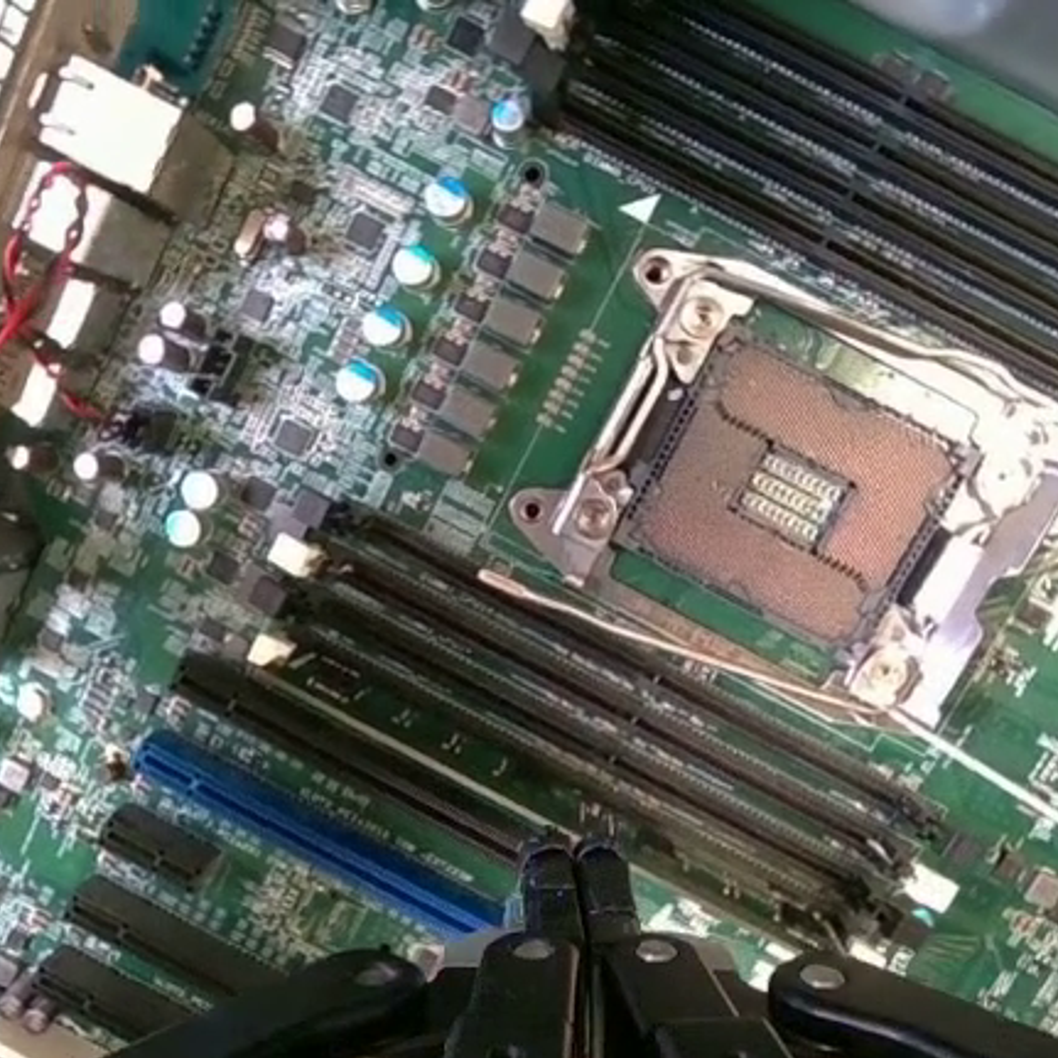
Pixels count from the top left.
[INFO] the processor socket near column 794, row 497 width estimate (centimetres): 6
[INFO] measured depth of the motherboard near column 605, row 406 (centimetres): 20
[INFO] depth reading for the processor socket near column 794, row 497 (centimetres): 20
